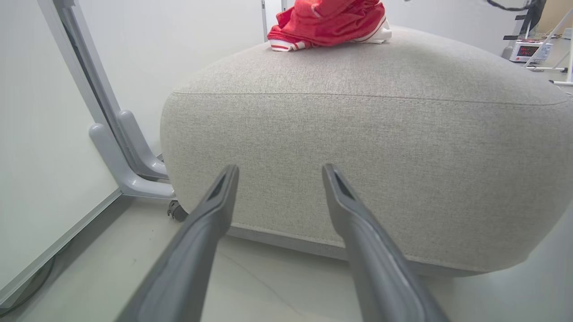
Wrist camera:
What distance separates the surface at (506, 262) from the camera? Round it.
26cm
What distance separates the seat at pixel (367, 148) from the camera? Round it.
24cm
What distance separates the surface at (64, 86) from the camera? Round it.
39cm
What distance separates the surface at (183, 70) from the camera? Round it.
71cm
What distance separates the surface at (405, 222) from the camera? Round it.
26cm
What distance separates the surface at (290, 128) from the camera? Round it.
25cm
